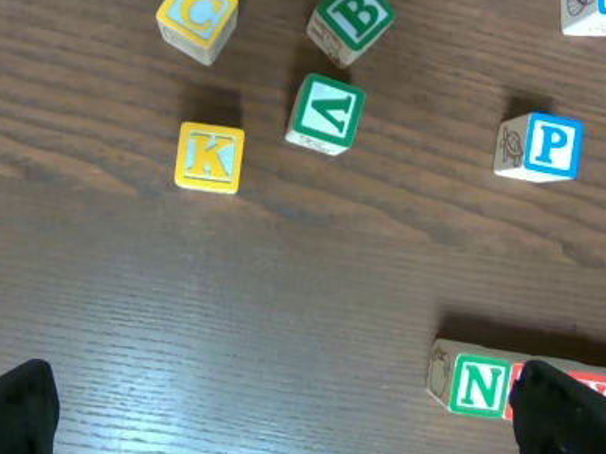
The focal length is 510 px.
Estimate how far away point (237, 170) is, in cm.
24.1
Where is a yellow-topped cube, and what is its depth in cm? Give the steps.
Pixel: (209, 147)
Endpoints: (178, 154), (240, 162)
Size in pixels = sqrt((240 - 178)^2 + (162 - 154)^2) = 63 px
Physical size ≈ 2.9 cm
Distance = focal length * physical size / size in pixels = 510 * 2.9 / 63 = 23.5 cm
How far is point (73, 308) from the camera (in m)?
0.261
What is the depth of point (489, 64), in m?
0.287
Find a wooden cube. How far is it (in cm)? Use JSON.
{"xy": [351, 21], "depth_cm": 24.8}
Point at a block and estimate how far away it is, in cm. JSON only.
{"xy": [200, 10], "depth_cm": 24.1}
